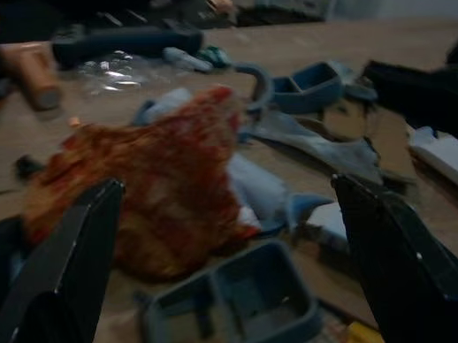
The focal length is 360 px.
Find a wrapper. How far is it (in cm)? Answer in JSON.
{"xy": [154, 176], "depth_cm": 21.5}
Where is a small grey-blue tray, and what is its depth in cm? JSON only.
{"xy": [234, 300], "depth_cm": 19.8}
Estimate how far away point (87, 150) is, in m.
0.26
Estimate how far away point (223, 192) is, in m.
0.21
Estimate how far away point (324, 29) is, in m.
0.62
